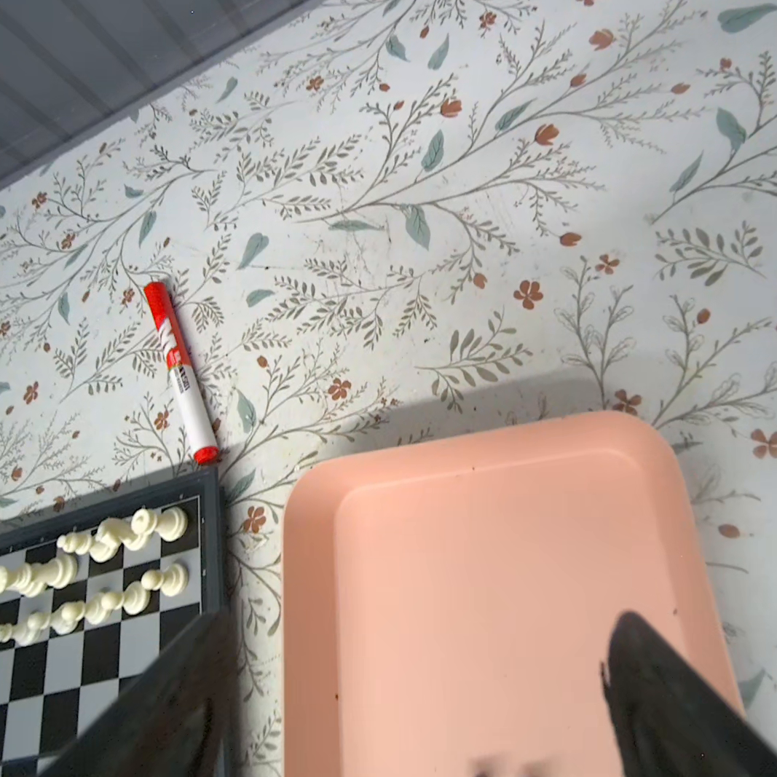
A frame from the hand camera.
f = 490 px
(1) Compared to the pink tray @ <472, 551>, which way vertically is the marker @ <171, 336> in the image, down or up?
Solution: up
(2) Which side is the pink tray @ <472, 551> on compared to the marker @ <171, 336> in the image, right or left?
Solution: right
